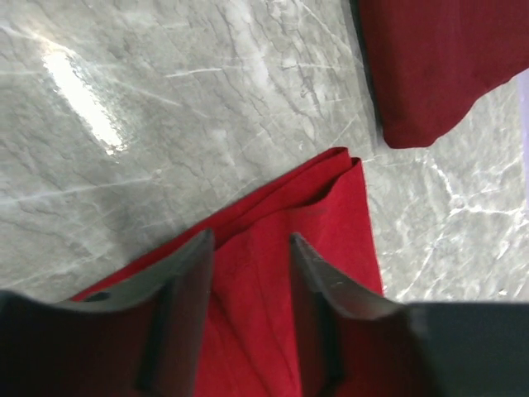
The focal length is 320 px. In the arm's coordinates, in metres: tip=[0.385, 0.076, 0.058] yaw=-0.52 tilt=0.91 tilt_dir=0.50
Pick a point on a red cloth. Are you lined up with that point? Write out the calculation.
Red cloth: at (440, 53)
Spot straight below the gripper: (210, 222)
Gap right in the picture: about 0.149 m
Gap up in the picture: about 0.107 m
Picture right, in the arm's axes = (cos(yaw), sin(yaw)) = (cos(-0.52), sin(-0.52)) = (0.868, -0.497)
Picture up, in the arm's axes = (-sin(yaw), cos(yaw)) = (0.497, 0.868)
Move = gap right * picture right + gap up * picture up = 0.149 * (0.868, -0.497) + 0.107 * (0.497, 0.868) = (0.183, 0.019) m
Goal = tip + move = (0.385, 0.076) + (0.183, 0.019) = (0.568, 0.095) m
Distance to move = sqrt(0.183^2 + 0.019^2) = 0.184 m
Lined up (within 0.02 m)? 0.184 >= 0.02, so no
